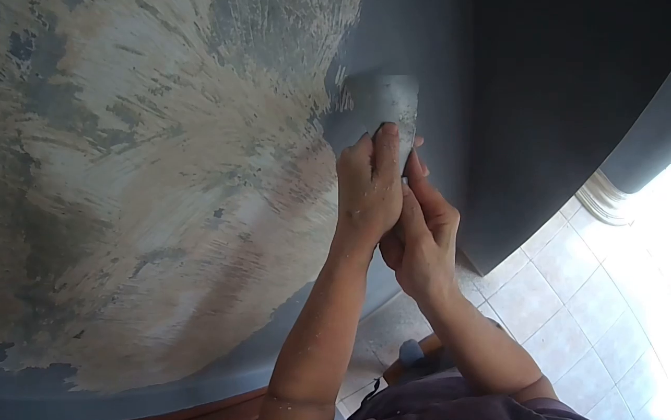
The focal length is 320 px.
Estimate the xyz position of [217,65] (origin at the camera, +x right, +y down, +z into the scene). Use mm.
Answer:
(-78, -95, 187)

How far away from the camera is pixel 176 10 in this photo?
141 millimetres

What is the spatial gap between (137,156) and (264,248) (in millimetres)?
245

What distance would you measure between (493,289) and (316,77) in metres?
1.47

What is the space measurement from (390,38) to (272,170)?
168mm

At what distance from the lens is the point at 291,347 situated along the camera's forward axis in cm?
30.0

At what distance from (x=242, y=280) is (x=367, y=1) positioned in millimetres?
393

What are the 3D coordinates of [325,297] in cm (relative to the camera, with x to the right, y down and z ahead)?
(-0.8, 7.8, 28.1)

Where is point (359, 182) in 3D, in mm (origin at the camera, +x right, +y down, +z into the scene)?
(20, -22, 258)

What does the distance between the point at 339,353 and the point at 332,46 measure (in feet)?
0.92

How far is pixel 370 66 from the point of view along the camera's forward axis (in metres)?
0.27

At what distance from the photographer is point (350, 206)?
0.860ft

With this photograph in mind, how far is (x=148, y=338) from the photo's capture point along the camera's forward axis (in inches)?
16.87

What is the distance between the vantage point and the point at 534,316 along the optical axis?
1.29m

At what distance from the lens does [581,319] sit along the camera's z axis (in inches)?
46.50

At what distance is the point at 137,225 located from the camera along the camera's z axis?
0.25 meters

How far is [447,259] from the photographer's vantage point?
0.26 metres
